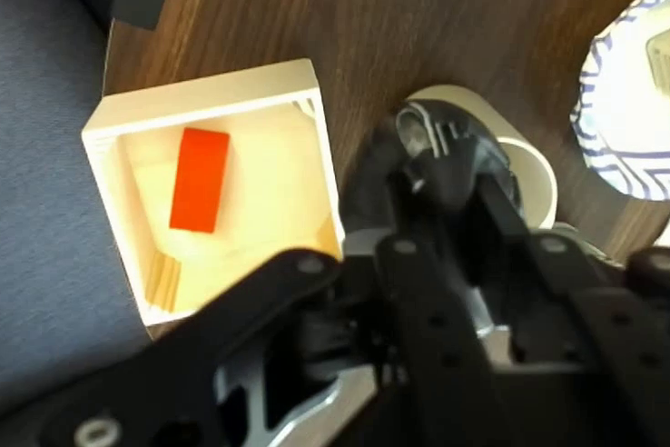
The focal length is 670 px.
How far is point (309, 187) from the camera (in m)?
0.456
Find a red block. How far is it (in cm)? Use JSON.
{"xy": [199, 181], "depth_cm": 41.7}
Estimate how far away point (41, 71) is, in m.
0.944
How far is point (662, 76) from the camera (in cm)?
43.6
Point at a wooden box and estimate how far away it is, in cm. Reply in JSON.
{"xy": [206, 94], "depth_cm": 38.9}
